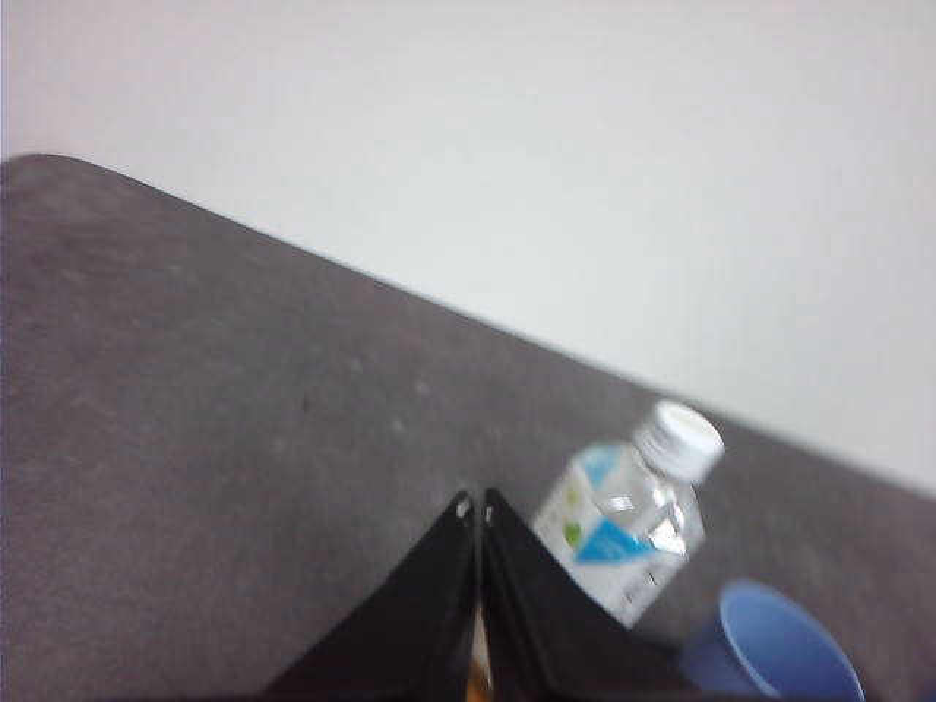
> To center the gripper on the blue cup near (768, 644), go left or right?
right
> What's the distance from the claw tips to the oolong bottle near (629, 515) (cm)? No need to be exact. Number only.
16
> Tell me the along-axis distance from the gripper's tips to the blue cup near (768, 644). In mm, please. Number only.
189
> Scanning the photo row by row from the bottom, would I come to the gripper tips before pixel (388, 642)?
no
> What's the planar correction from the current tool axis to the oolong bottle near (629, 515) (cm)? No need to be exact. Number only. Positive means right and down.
6, 9
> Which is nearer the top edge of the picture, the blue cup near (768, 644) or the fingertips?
the fingertips
